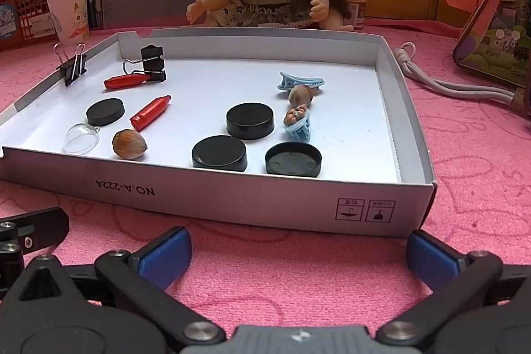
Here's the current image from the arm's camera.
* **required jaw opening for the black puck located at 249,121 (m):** 0.033
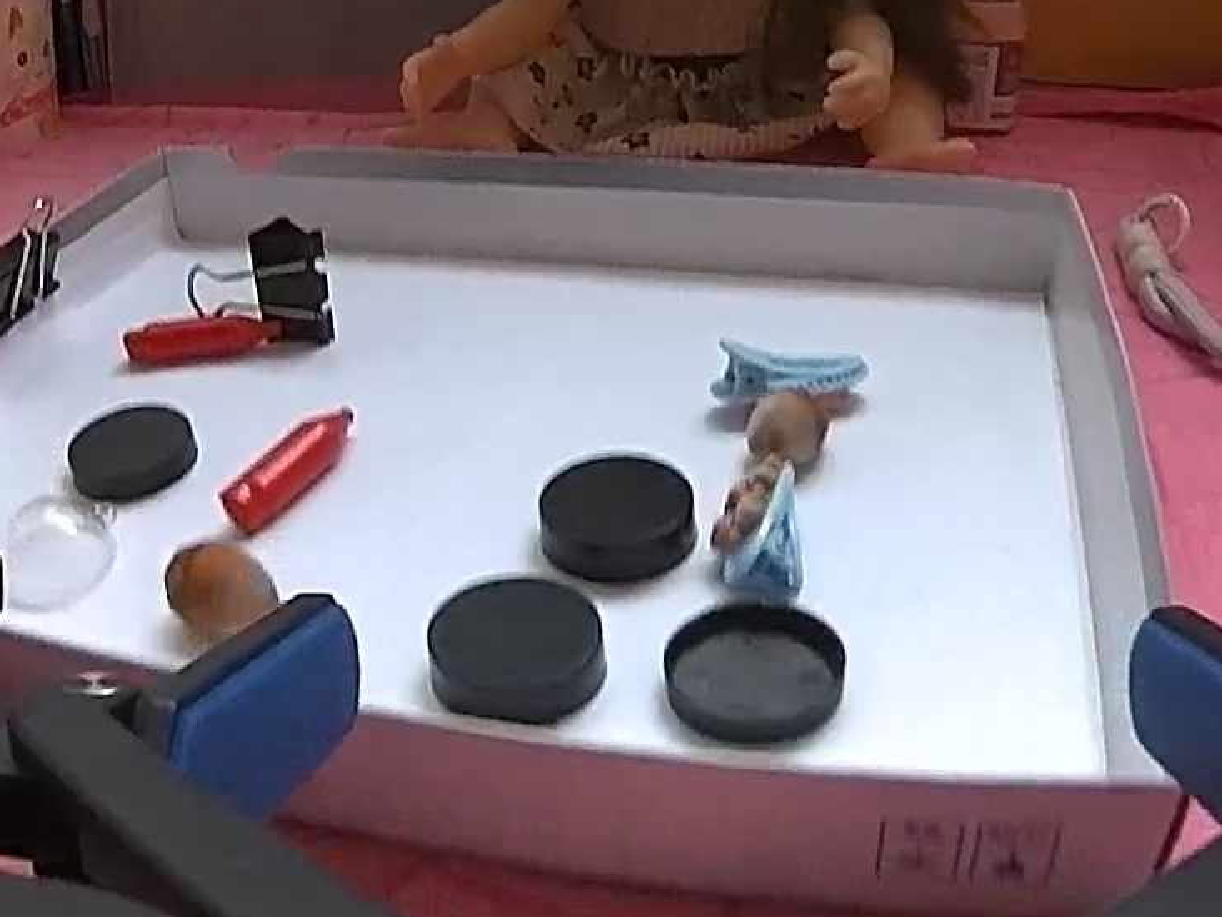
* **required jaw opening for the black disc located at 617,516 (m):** 0.033
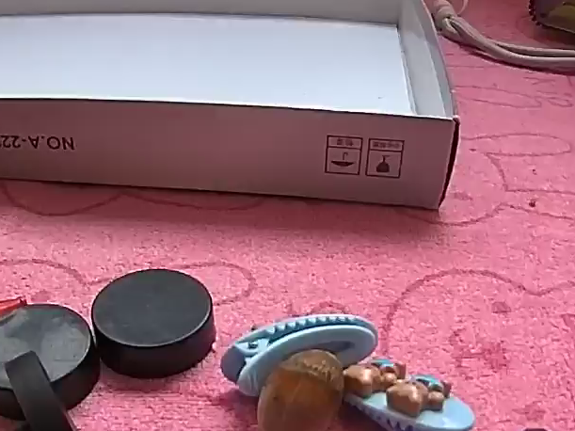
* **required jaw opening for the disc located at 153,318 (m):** 0.032
